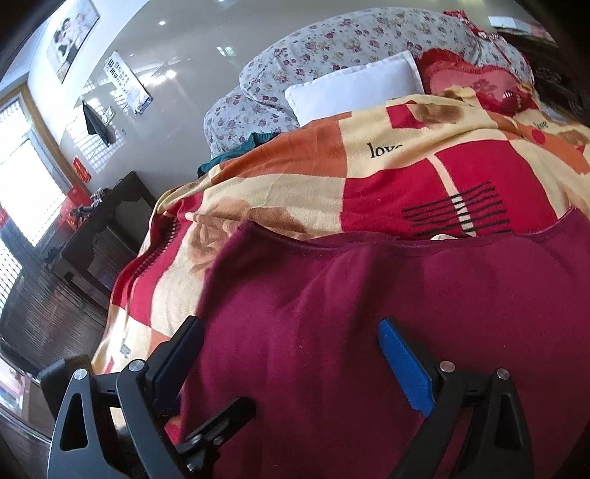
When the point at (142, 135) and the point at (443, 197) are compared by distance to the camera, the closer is the point at (443, 197).
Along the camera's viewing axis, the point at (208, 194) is 37.2 centimeters out.
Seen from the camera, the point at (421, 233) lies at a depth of 17.8 centimeters.
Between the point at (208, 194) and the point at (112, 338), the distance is 35.5 centimeters.
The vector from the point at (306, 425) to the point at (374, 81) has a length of 66.9 centimeters.
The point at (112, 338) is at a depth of 33.2 centimeters.
